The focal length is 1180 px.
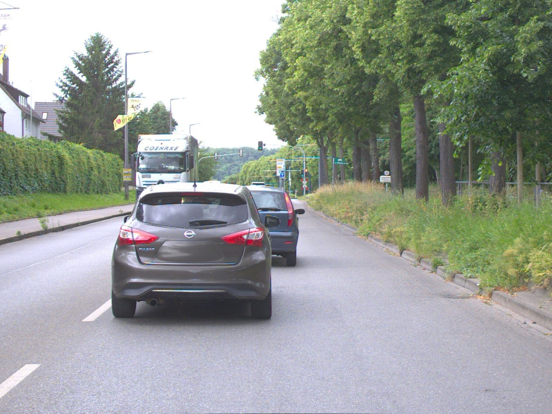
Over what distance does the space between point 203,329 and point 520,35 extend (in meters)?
12.5

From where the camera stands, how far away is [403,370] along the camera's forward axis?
32.7 feet

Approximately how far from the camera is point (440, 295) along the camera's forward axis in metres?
16.8

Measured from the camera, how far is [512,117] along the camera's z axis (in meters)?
22.7

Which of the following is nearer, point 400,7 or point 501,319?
point 501,319

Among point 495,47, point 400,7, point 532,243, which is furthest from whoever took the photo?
point 400,7

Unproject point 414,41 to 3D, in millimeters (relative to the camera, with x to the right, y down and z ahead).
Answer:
(3469, -4113, 29520)

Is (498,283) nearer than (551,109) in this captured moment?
Yes

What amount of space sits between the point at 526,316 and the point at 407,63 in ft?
53.4

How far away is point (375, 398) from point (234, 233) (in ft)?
13.8

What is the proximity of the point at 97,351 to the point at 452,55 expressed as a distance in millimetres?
20026

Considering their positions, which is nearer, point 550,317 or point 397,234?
point 550,317

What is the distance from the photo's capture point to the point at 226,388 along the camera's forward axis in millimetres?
8946

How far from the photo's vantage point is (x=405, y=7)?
3140 centimetres

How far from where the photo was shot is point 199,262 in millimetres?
12426

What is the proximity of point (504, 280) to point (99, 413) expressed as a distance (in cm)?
929

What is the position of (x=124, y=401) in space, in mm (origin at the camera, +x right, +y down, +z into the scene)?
(-1078, 1375, 8420)

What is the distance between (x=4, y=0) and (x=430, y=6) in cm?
1750

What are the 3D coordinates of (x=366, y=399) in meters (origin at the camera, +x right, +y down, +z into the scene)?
(0.65, 1.38, 8.54)

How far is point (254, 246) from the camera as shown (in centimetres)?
1211

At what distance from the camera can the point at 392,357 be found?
10.6 metres

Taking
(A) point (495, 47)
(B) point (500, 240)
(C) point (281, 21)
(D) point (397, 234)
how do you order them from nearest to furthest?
(B) point (500, 240), (A) point (495, 47), (D) point (397, 234), (C) point (281, 21)

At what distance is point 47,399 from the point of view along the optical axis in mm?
8396
